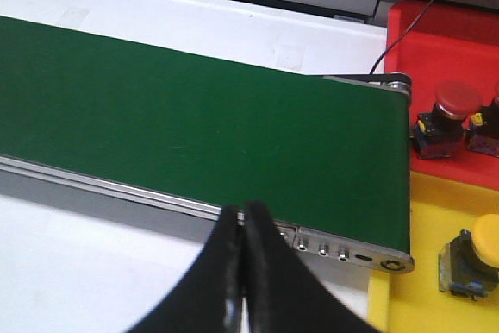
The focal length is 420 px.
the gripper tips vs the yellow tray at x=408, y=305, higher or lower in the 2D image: Higher.
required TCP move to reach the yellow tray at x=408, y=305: Right 12.5 cm / down 17.6 cm / forward 16.1 cm.
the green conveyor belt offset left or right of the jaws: Left 2.9 cm.
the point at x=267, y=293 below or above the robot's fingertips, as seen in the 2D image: Below.
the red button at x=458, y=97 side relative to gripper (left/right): Right.
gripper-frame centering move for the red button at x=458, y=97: Right 18.0 cm / down 3.7 cm.
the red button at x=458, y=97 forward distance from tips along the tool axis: 24.9 cm.
